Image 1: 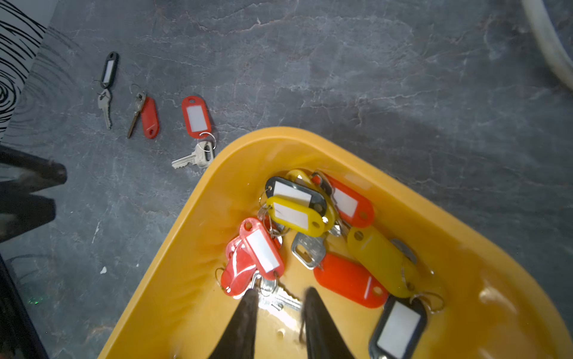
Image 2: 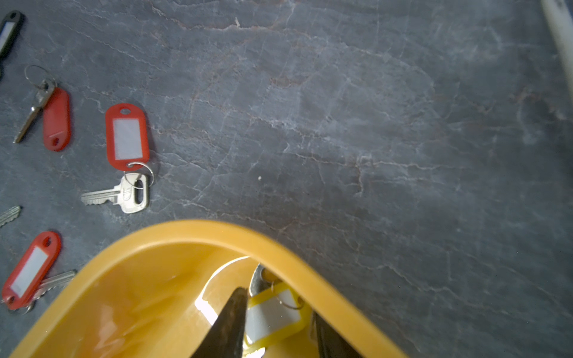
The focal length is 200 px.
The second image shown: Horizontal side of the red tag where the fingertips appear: right
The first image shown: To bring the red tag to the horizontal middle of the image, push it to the right.
